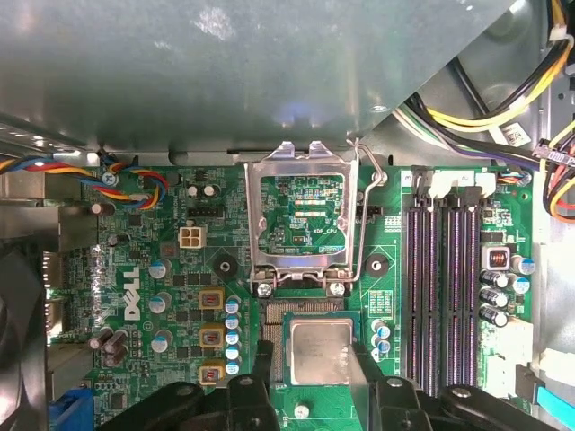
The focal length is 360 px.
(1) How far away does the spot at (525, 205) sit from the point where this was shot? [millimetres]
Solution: 177 mm
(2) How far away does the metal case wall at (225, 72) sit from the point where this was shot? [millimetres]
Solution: 78 mm
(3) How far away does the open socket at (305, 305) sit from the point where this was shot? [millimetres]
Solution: 172 mm
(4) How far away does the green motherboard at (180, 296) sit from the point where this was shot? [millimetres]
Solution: 174 mm
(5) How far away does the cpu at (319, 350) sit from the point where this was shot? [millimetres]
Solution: 168 mm
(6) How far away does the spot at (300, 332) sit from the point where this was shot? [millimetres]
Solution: 167 mm
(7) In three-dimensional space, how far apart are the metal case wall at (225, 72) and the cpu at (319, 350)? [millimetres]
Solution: 134 mm
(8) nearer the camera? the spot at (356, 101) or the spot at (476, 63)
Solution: the spot at (356, 101)
